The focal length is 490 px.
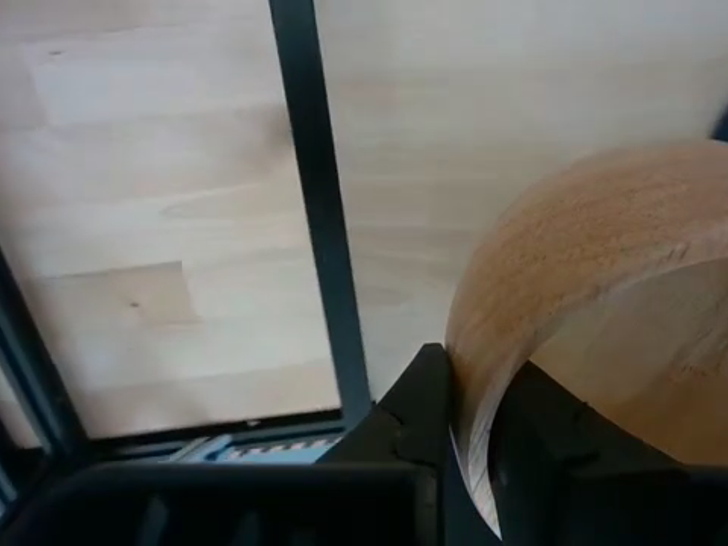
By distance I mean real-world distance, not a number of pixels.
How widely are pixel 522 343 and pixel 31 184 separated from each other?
350 mm

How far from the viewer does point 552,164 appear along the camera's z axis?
0.596ft

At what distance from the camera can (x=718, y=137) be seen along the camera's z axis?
0.176m

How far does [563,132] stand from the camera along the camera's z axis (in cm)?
17.7

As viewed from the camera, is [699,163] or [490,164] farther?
[490,164]

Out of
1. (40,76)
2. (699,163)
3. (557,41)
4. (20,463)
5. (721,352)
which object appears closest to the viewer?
(699,163)

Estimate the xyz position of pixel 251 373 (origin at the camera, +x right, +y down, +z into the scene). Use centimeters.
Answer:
(-8.7, 7.8, 38.8)

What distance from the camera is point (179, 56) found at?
0.983 feet

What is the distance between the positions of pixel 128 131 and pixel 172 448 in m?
0.248

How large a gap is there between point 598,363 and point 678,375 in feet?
0.067

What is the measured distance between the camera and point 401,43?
164 millimetres

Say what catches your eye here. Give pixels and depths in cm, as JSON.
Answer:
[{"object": "small tan wooden cup", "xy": [628, 258], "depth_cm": 6.9}]

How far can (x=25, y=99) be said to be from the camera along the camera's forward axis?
1.008ft

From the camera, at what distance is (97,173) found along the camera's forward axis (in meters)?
0.325

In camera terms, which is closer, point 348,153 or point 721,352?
point 721,352

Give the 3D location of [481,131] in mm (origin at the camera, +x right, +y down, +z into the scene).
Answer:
(43, -52, 176)

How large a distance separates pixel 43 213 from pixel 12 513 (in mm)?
220

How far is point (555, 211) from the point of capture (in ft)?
0.292
